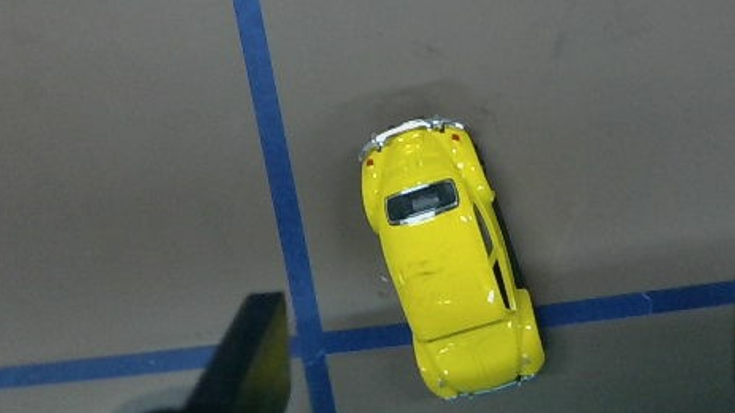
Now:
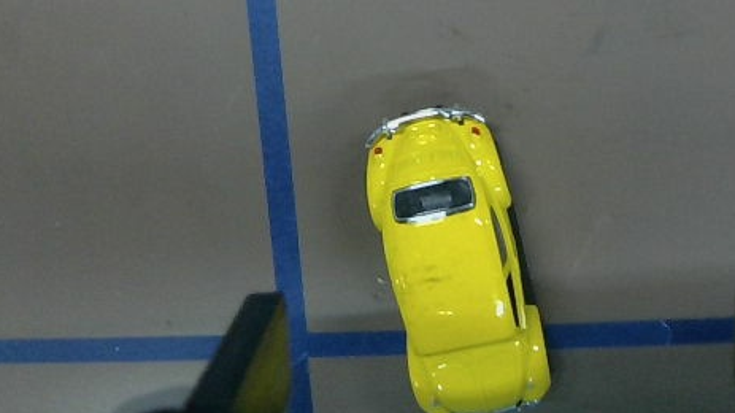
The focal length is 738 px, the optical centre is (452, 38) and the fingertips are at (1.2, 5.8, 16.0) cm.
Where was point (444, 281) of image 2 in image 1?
[437, 273]
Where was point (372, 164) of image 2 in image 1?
[365, 175]
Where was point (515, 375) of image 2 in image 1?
[511, 353]
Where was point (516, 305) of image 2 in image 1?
[505, 290]
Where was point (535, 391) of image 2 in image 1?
[531, 366]
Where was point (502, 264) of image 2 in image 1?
[488, 254]
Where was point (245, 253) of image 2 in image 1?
[260, 265]
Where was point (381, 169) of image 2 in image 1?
[374, 178]
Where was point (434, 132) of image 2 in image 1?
[418, 142]
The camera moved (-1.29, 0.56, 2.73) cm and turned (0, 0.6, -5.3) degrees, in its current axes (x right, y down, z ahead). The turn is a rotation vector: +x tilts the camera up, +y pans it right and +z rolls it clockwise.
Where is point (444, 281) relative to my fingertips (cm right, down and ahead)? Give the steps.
Same point in image 1: (437, 273)
Lens distortion: small
Corrected for the turn = (437, 273) rotated by (0, -0.6, 5.3) degrees = (408, 270)
Shift in x = 408 - 444 = -36 px
Pixels from centre = 408 - 452 = -44 px
Depth = (focal length * move right - pixels from centre * move ahead) / shift = (738 * (-1.29) - (-44) * 2.73) / (-36) = (-952.02 - (-120.12)) / (-36) = -831.9 / (-36) = 23.1 cm
Right of the camera = (x - centre x) * depth / focal length = (444 - 452) * 23.1 / 738 = -0.3 cm
Down from the camera = (y - centre y) * depth / focal length = (281 - 38) * 23.1 / 738 = 7.6 cm
From the fingertips = (right, down, depth) - fingertips = (-0.3, 7.6, 23.1) - (1.2, 5.8, 16.0) = (-1.5, 1.8, 7.1) cm
Between the fingers? no
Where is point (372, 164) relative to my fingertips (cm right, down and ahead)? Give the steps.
Same point in image 1: (365, 175)
Lens distortion: small
Corrected for the turn = (365, 175) rotated by (0, -0.6, 5.3) degrees = (345, 166)
Shift in x = 345 - 372 = -27 px
Pixels from centre = 345 - 452 = -107 px
Depth = (focal length * move right - pixels from centre * move ahead) / shift = (738 * (-1.29) - (-107) * 2.73) / (-27) = (-952.02 - (-292.11)) / (-27) = -659.91 / (-27) = 24.4 cm
Right of the camera = (x - centre x) * depth / focal length = (372 - 452) * 24.4 / 738 = -2.6 cm
Down from the camera = (y - centre y) * depth / focal length = (164 - 38) * 24.4 / 738 = 4.2 cm
From the fingertips = (right, down, depth) - fingertips = (-2.6, 4.2, 24.4) - (1.2, 5.8, 16.0) = (-3.8, -1.6, 8.4) cm
Between the fingers? no
